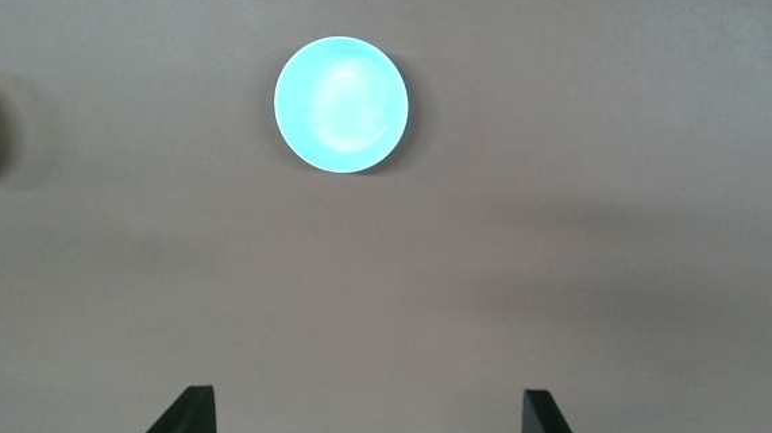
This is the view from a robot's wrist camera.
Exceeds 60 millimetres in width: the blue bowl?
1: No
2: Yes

2

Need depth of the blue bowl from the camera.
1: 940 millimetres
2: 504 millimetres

2

